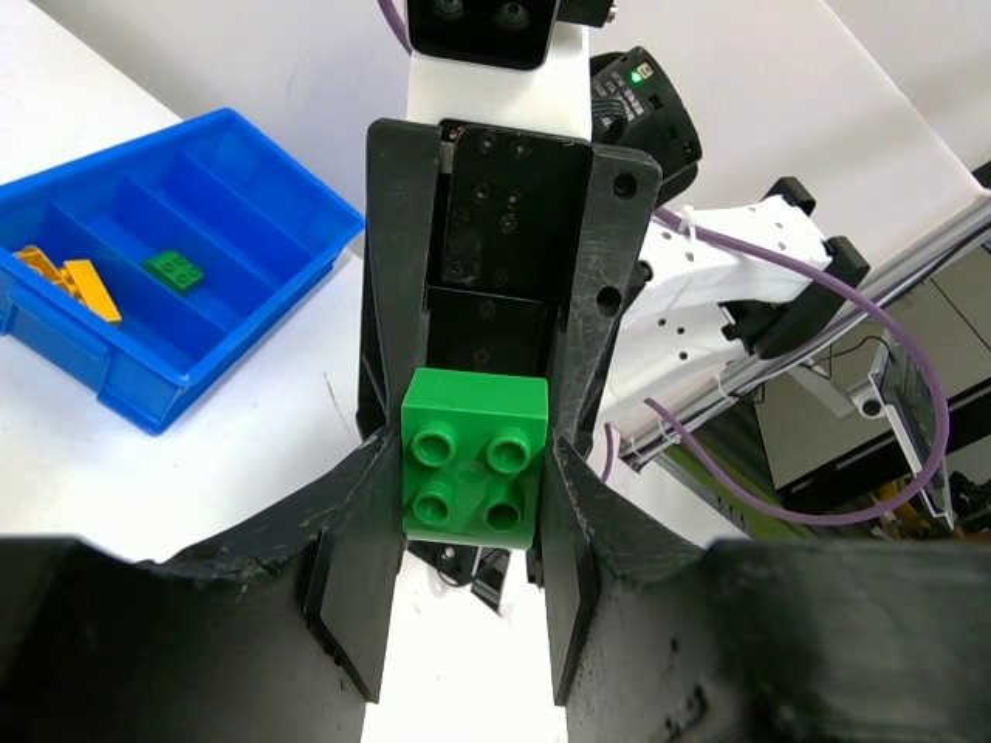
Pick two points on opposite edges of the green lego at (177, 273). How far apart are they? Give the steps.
Real size ≈ 4.4 cm
Edge pixels: (155, 255), (194, 286)
Apparent size = √((194 − 155)² + (286 − 255)²) = 50 px
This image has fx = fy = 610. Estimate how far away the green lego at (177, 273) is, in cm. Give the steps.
Distance = focal length × real size ÷ apparent size = 610 × 4.4 ÷ 50 = 53.7 cm
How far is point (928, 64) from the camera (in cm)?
61.2
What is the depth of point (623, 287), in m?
0.181
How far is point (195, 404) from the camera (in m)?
0.532
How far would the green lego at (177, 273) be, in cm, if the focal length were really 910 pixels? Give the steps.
Distance = focal length × real size ÷ apparent size = 910 × 4.4 ÷ 50 = 80.1 cm
